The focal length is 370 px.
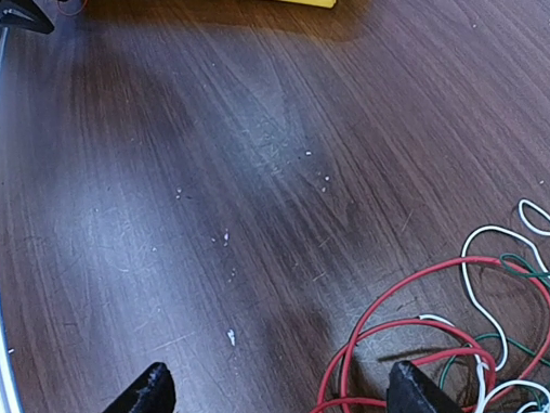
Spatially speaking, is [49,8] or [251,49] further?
[49,8]

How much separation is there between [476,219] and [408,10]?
7.54 inches

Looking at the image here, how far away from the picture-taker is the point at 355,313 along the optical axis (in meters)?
0.20

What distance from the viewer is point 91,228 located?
0.24 metres

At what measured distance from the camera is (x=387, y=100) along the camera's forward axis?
0.24m

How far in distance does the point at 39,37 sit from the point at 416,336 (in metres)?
0.50

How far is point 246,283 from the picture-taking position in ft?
0.70

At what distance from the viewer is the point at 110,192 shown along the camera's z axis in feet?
0.83

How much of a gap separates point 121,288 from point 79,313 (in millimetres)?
40

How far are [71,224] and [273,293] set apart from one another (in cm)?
16.1

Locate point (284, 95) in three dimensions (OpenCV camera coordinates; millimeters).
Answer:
(7, -80, 258)

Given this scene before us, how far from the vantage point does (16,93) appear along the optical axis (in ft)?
1.07

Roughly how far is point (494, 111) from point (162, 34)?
0.963 feet

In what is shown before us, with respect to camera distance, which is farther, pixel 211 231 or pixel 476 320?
pixel 211 231

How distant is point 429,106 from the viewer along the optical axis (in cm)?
23.6

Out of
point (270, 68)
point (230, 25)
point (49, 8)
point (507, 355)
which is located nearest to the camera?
point (507, 355)

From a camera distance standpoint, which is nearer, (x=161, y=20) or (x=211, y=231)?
(x=211, y=231)

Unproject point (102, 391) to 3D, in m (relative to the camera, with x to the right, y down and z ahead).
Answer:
(-0.112, 0.122, 0.201)

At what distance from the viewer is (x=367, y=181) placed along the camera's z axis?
22.4 centimetres

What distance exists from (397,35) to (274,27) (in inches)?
4.10

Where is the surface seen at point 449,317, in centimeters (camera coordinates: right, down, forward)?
(9.9, 6.3, 18.6)

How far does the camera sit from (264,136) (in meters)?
0.25

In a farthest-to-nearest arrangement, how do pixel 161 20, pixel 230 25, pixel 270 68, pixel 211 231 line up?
pixel 161 20, pixel 230 25, pixel 270 68, pixel 211 231
